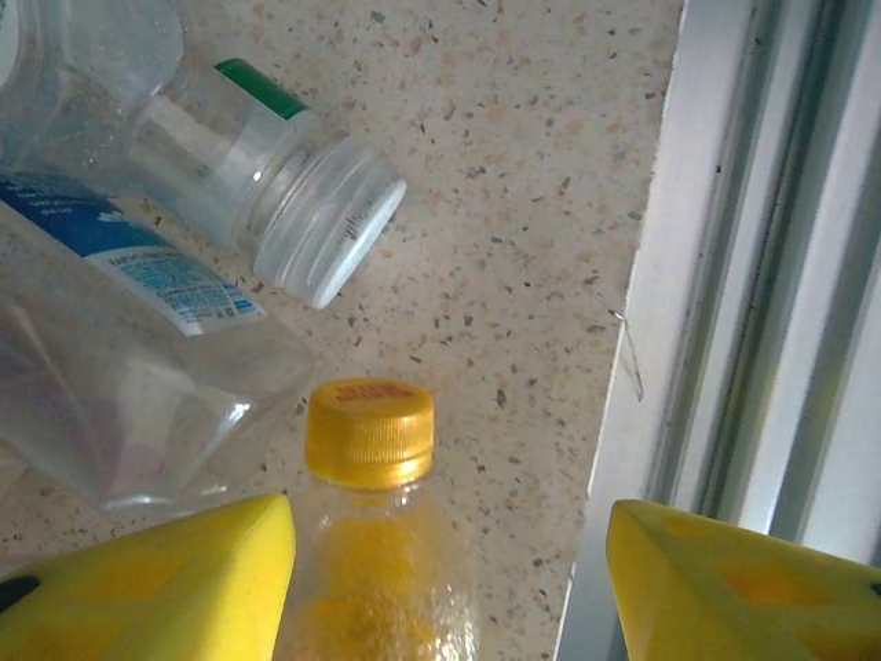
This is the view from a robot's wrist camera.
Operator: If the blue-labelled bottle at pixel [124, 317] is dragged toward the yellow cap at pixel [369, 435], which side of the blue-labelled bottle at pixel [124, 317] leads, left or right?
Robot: Right
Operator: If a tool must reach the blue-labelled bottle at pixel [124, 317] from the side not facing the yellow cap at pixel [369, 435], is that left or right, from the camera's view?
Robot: Left
